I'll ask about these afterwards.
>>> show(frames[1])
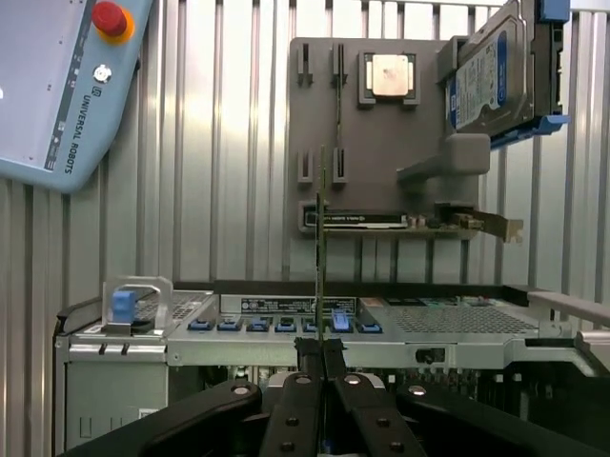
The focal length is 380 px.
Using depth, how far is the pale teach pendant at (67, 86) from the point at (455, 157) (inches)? 14.6 in
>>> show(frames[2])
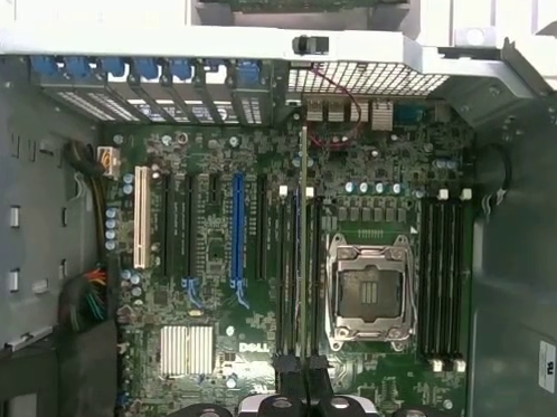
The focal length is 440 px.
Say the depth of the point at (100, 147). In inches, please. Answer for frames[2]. 15.4 in
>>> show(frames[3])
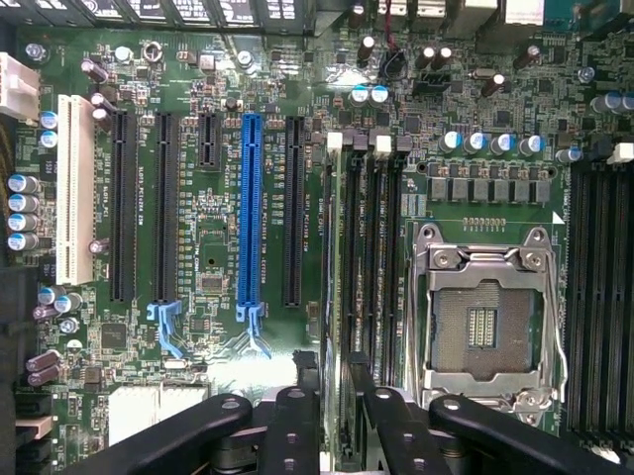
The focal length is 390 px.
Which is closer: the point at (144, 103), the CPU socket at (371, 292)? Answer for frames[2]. The point at (144, 103)
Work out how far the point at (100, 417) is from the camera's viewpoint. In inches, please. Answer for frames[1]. 9.6 in
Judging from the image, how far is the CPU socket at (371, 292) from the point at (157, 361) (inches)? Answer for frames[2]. 7.8 in
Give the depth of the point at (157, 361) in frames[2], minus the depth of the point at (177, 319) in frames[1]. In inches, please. 3.6 in
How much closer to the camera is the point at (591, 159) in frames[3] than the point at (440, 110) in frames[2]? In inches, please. 7.1 in
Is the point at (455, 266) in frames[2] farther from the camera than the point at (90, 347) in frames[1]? Yes
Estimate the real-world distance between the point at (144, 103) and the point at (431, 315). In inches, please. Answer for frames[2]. 11.6 in
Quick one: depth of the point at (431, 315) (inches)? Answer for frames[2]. 15.1 in
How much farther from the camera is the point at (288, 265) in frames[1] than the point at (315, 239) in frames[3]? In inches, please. 8.6 in
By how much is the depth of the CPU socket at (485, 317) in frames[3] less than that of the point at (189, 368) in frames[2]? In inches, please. 7.2 in
